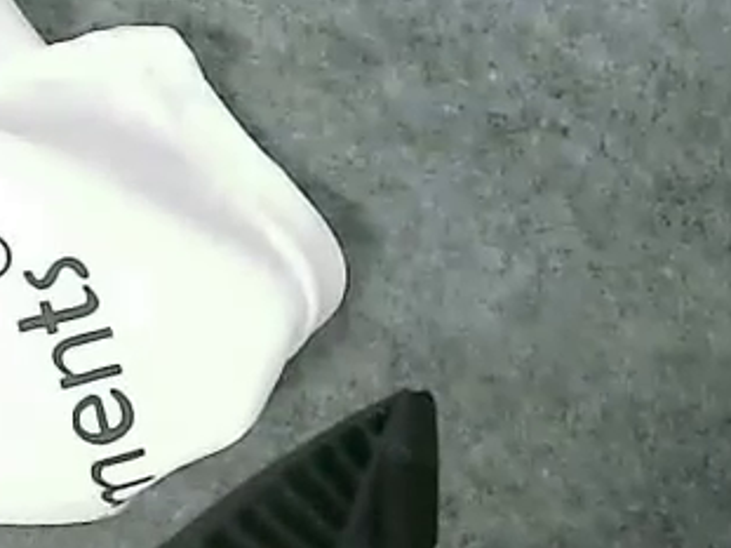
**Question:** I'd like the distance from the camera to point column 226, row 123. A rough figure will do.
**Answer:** Roughly 28 centimeters

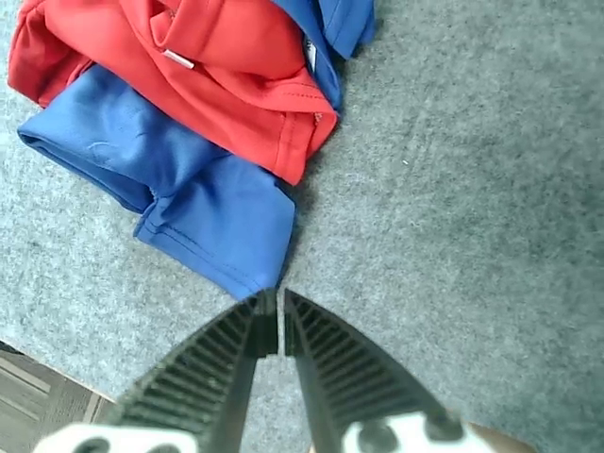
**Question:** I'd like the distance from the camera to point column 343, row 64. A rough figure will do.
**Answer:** Roughly 25 centimeters

